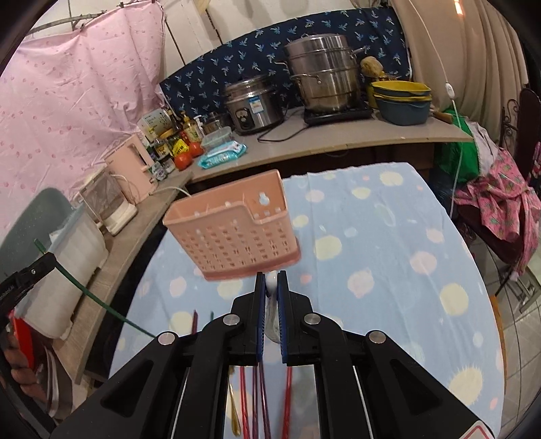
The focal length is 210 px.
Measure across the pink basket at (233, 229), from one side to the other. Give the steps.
Actual size ≈ 16.1 cm
Opposite edges: (217, 186), (244, 276)
Apparent size = √((244 − 217)² + (276 − 186)²) = 94 px
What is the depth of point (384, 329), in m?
0.224
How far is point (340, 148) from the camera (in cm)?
58.6
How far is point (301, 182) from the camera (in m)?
0.526
